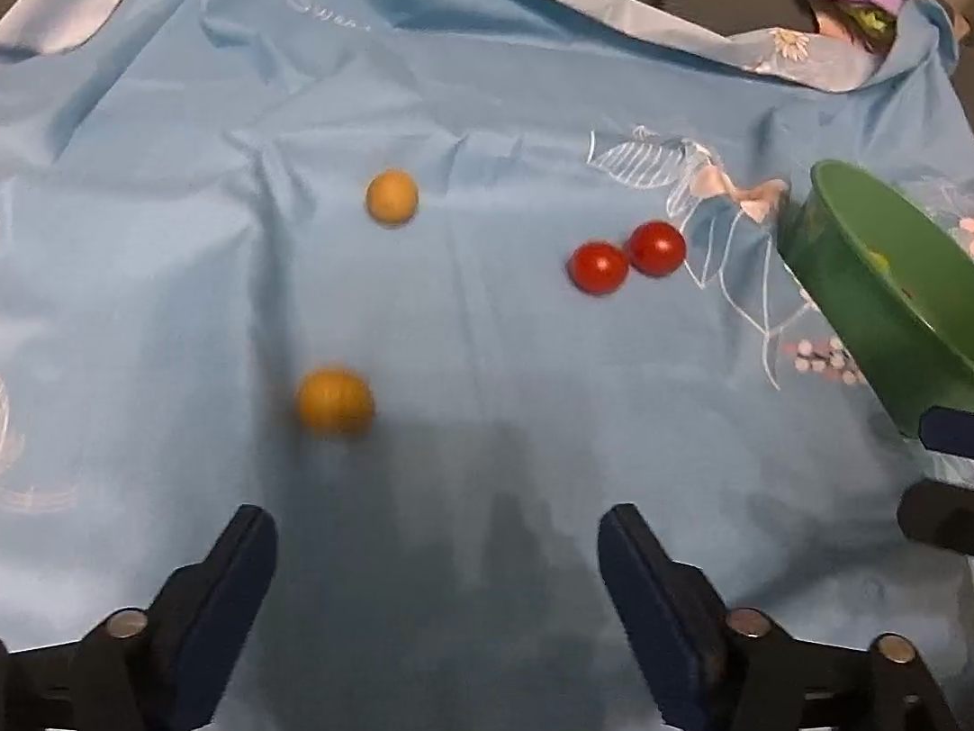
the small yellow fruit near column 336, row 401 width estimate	3 centimetres
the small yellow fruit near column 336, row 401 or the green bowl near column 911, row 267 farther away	The green bowl
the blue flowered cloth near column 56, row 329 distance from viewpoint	20 centimetres
